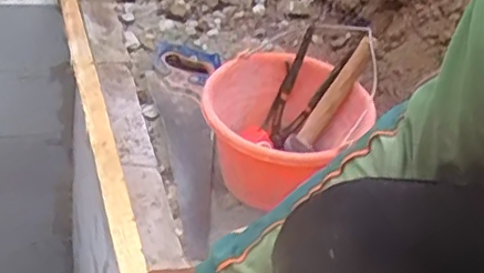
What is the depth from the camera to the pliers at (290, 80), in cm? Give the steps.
Opposite edges: (321, 27), (261, 127)
Real span across the view: about 18.8 cm
Apparent span = sqrt((321 - 261)^2 + (127 - 27)^2) = 117 px
Focal length: about 650 px
Depth = focal length * real span / apparent span = 650 * 18.8 / 117 = 104.4 cm
